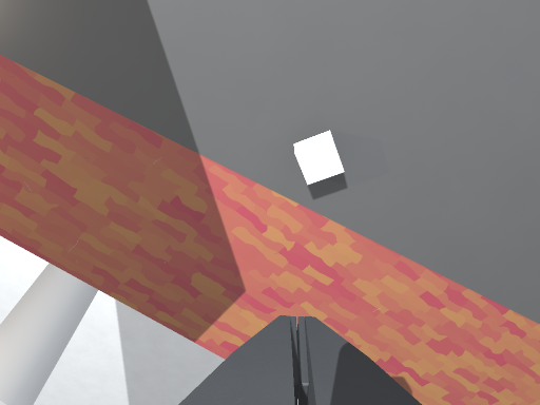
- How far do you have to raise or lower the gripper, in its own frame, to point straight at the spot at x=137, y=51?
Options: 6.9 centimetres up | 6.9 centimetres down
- 6.9 centimetres up
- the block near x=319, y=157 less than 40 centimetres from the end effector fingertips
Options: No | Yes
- Yes
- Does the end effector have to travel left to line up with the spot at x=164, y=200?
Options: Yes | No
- Yes
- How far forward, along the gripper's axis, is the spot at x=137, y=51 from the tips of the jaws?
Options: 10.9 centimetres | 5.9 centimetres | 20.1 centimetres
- 20.1 centimetres
